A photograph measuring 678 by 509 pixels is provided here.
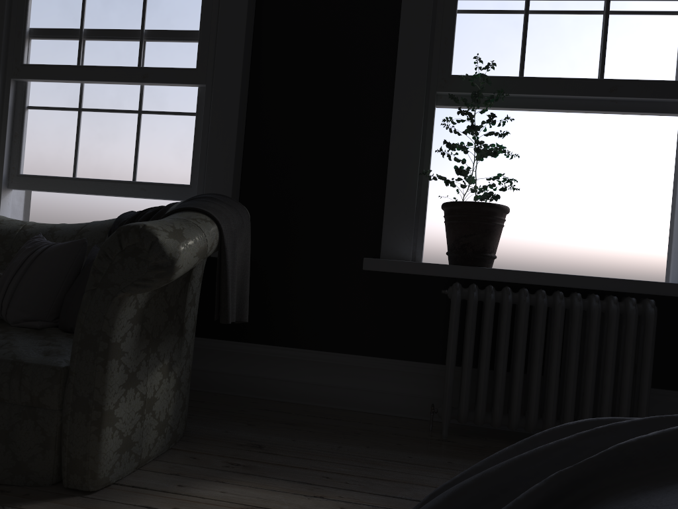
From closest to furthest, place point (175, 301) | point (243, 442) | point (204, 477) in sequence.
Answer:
point (204, 477), point (175, 301), point (243, 442)

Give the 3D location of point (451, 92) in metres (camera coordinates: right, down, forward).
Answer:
(0.64, -1.00, 3.37)

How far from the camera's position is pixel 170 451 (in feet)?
8.26

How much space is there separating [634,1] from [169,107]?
2.80 meters

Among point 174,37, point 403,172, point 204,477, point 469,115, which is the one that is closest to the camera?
point 204,477

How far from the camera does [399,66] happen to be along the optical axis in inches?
133

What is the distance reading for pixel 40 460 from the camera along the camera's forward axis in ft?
6.73

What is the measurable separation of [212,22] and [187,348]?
2122 millimetres

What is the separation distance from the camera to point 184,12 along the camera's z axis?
3688mm

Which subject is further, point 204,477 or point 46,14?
point 46,14

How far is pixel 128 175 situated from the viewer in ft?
12.5

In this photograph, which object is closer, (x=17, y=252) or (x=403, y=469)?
(x=403, y=469)

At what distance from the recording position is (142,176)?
378 centimetres

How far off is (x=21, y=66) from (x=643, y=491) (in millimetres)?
4292

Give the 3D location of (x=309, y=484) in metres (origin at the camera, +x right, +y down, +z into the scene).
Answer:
(-0.11, 0.85, 2.29)

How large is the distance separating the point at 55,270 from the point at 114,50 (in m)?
1.75

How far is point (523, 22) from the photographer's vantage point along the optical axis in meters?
3.33

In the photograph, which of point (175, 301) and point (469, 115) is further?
point (469, 115)

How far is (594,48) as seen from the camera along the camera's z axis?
128 inches

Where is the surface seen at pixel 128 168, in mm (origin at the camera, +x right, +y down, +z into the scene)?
(-1360, -631, 3797)

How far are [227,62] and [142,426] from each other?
7.46 feet

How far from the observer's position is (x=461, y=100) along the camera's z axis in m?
3.21

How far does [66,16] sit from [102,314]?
273 centimetres
